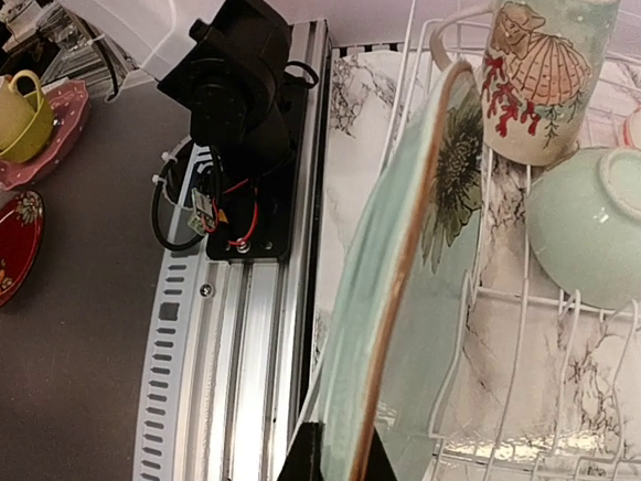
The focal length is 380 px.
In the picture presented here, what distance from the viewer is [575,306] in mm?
207

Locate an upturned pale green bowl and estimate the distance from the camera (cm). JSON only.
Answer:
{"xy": [597, 225], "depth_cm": 18.1}

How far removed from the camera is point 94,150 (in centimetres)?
40.6

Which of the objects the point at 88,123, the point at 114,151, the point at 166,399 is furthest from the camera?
the point at 88,123

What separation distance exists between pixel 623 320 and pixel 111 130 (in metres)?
0.56

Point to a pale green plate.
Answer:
(415, 280)

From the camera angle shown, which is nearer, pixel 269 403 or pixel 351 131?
pixel 269 403

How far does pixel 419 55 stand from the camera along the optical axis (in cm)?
34.1

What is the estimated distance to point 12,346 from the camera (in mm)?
312

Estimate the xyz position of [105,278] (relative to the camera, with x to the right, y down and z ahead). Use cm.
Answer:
(-20.4, 3.6, 32.0)

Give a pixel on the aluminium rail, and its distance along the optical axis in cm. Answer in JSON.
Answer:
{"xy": [233, 346], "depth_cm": 26.6}

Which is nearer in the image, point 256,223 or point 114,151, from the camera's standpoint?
point 256,223

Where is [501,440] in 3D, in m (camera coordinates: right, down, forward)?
(0.117, 0.129, 0.203)

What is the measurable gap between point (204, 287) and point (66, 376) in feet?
0.56

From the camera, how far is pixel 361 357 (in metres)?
0.07

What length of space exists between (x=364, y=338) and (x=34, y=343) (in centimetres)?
39.8

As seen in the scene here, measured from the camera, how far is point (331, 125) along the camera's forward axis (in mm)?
339

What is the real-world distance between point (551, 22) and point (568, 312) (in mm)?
191

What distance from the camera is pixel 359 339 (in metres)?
0.07

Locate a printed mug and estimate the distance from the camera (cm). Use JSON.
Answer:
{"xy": [547, 65], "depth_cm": 18.2}

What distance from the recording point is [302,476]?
67mm
